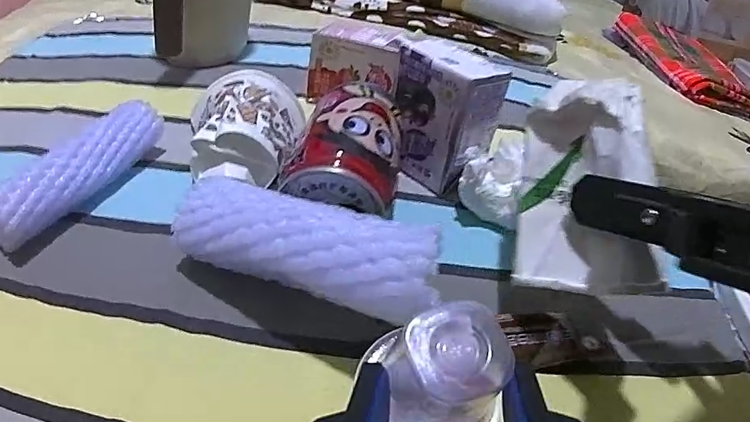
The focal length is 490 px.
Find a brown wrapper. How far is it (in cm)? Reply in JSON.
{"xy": [554, 339], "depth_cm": 18.6}
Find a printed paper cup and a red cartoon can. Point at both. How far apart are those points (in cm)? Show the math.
Printed paper cup: pixel (243, 124), depth ≈ 22.2 cm
Red cartoon can: pixel (347, 147), depth ≈ 19.5 cm
Offset in the image plane ≈ 6.2 cm
Depth offset = 22.2 − 19.5 = 2.7 cm
Total distance = √(offset in the image plane² + depth offset²) = √(6.2² + 2.7²) = 6.8 cm
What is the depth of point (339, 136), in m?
0.200
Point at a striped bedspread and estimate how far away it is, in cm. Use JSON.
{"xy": [52, 339], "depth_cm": 14.5}
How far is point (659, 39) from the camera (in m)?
0.920
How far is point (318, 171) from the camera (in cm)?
18.7
